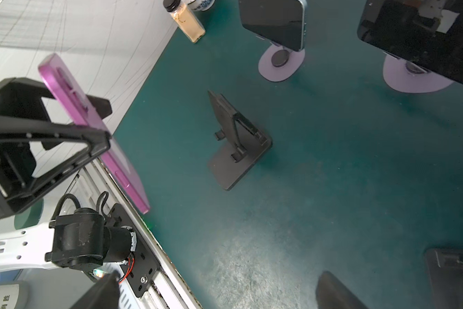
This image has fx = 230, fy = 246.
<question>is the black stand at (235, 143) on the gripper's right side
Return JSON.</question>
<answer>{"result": true}</answer>
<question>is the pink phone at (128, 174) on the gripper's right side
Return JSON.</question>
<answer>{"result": false}</answer>
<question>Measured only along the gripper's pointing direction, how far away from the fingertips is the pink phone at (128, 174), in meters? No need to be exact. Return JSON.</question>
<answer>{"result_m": 0.12}</answer>
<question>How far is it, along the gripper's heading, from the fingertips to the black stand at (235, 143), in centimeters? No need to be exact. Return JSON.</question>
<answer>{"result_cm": 26}</answer>
